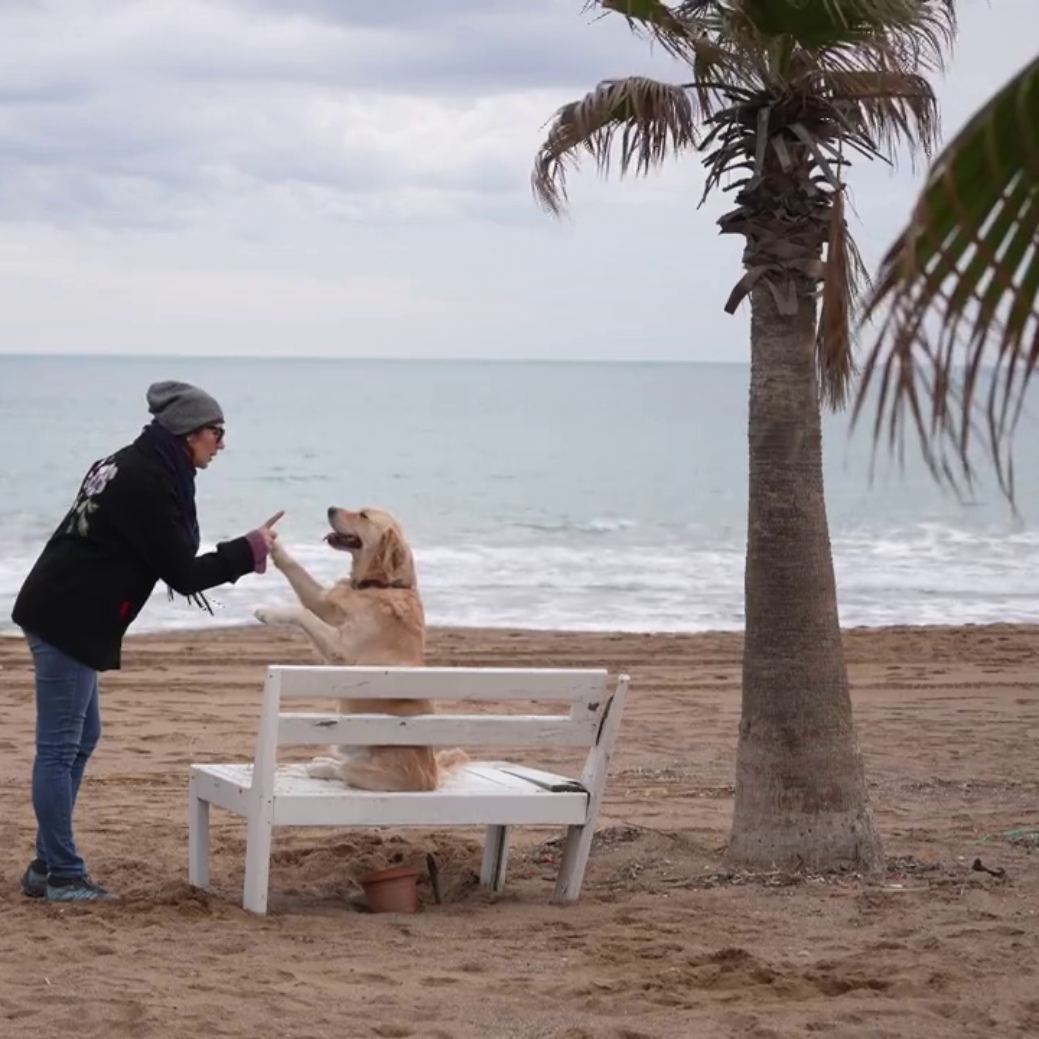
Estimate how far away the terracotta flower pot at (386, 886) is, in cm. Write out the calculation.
Opposite edges: (358, 882), (418, 882)
Physical size ~ 22.0 cm
Size in the image = 418 - 358 = 60 px
Focal length ~ 1740 px
Distance = focal length * physical size / size in the image = 1740 * 22.0 / 60 = 638.0 cm
